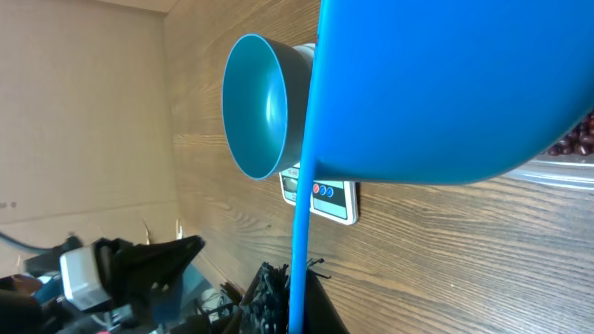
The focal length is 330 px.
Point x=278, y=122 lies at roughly 0.448 metres from the camera.
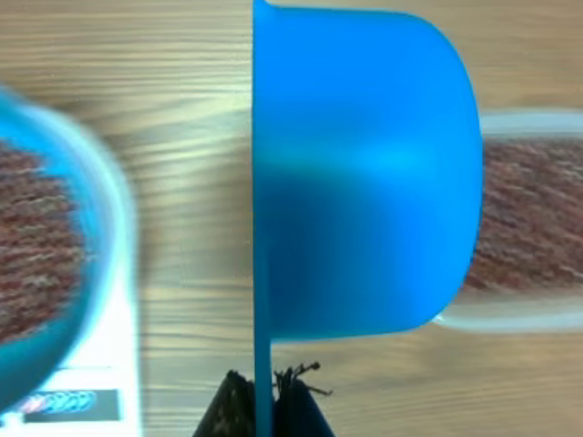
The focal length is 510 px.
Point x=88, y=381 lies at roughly 0.313 metres from the camera.
